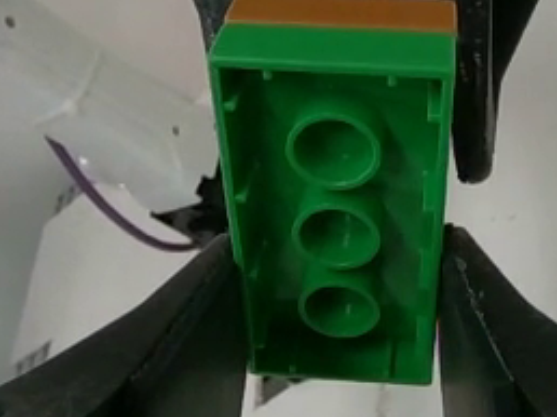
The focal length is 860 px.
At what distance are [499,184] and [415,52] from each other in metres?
0.457

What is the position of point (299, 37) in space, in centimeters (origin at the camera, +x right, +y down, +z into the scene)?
(0.3, -2.3, 11.2)

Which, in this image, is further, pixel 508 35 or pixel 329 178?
pixel 508 35

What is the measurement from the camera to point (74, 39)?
0.496m

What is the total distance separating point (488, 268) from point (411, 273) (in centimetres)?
1.9

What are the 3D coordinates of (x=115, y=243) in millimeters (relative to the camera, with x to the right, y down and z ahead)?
(-181, 37, 995)

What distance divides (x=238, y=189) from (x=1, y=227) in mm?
1095

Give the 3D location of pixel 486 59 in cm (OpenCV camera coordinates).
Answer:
(3.6, -2.6, 14.5)

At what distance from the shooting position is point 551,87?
0.543 meters

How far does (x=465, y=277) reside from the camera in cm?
11.5

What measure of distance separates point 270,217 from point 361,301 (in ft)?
0.071

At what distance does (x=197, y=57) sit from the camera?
904 millimetres

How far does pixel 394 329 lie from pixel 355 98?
0.149 feet

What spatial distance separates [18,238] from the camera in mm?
1176

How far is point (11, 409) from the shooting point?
8.0cm

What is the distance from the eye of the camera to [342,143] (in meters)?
0.123

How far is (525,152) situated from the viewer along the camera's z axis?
0.540 metres

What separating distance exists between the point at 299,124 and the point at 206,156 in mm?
434

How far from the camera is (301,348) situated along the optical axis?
0.147 meters
